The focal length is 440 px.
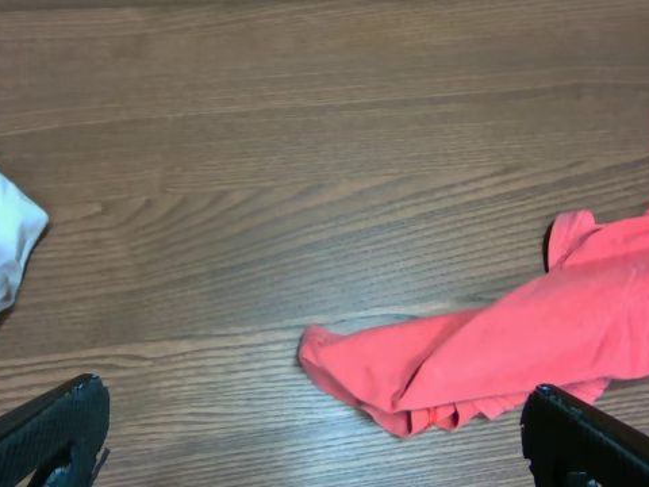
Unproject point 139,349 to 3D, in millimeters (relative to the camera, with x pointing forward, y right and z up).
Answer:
(306, -130, -75)

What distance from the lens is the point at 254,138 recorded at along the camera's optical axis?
403 mm

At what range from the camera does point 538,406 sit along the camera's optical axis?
0.296ft

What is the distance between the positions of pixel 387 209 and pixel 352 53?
0.196 m

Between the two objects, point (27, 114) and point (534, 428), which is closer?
point (534, 428)

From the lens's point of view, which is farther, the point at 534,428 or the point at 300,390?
the point at 300,390

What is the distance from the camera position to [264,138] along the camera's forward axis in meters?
0.404

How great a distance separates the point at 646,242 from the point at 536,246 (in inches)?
3.40

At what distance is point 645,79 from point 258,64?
42.6 cm

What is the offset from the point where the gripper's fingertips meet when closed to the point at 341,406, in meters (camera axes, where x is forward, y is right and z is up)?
(0.205, 0.014, -0.078)

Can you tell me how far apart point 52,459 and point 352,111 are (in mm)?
396

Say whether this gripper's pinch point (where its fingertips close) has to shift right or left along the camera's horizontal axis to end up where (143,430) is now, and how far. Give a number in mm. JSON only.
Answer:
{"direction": "left", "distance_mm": 116}

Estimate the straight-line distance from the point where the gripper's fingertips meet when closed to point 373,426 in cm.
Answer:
22.3

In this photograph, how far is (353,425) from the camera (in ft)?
0.970

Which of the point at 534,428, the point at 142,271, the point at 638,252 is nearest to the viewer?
the point at 534,428

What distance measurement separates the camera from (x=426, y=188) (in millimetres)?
393

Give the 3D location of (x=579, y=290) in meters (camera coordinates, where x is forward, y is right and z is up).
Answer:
(0.320, 0.185, -0.034)

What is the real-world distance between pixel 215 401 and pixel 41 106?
12.55 inches

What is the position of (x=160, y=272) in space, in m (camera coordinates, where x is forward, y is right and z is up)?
(0.335, -0.126, -0.022)

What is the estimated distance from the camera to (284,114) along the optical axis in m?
0.420

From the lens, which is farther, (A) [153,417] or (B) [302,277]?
(B) [302,277]

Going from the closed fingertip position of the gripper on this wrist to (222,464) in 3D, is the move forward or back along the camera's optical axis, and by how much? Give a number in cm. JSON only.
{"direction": "forward", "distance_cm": 18.3}

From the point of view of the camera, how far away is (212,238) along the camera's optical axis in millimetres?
352

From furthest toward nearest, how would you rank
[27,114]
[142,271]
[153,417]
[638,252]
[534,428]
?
[27,114]
[638,252]
[142,271]
[153,417]
[534,428]

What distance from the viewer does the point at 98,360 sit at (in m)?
0.300

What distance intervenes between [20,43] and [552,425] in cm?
55.0

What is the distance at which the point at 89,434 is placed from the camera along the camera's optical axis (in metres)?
0.088
